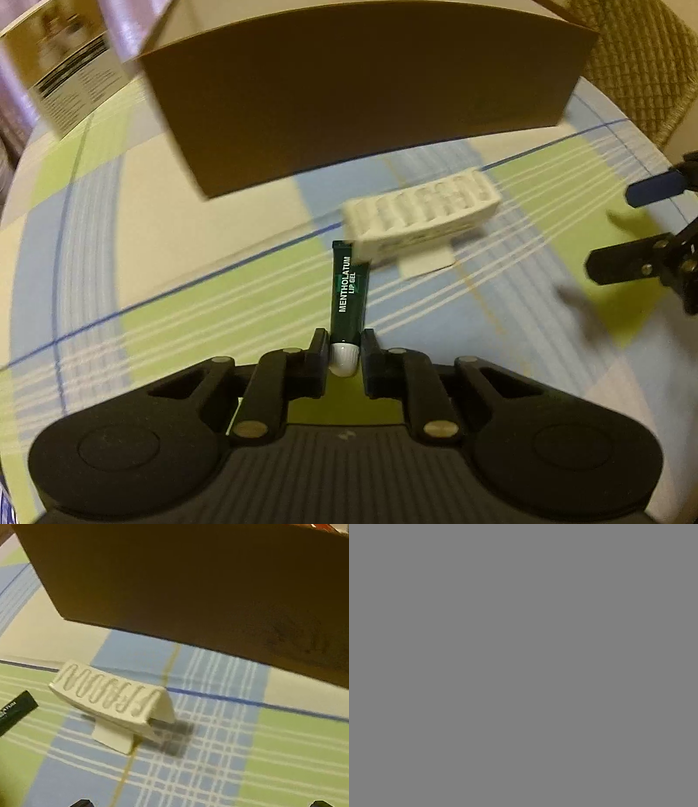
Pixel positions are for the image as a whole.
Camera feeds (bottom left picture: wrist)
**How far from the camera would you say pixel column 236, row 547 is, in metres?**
0.168 m

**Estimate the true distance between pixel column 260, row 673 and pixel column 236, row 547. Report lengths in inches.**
4.0 in

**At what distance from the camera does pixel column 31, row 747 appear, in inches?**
9.2 in

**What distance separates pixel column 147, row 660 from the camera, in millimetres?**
263 mm

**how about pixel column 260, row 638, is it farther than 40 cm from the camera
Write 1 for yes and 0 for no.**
0

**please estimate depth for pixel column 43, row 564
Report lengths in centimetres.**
25.9 cm

